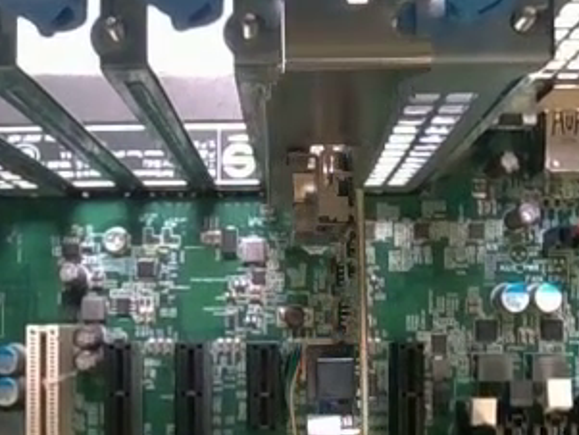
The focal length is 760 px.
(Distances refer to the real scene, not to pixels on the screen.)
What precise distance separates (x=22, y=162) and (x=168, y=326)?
6.4 cm

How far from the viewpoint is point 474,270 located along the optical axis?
22.2 centimetres

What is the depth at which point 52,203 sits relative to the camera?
22.5 centimetres

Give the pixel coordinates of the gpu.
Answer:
(329, 422)

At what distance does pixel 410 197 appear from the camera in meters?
0.23

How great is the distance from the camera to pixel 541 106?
8.12 inches

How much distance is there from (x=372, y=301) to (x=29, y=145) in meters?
0.10

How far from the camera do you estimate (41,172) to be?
194mm

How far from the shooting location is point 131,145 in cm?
17.3

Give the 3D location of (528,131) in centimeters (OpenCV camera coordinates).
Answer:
(6.7, -2.3, 21.9)

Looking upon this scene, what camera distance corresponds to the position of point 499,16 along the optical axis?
117 millimetres

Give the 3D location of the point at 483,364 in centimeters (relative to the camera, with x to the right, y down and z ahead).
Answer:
(5.5, 4.2, 21.5)

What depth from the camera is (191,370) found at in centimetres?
20.7

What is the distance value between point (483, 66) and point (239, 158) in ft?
0.37

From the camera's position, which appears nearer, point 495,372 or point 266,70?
point 266,70

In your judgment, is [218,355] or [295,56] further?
[218,355]

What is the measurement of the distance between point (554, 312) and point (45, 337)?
0.14 m
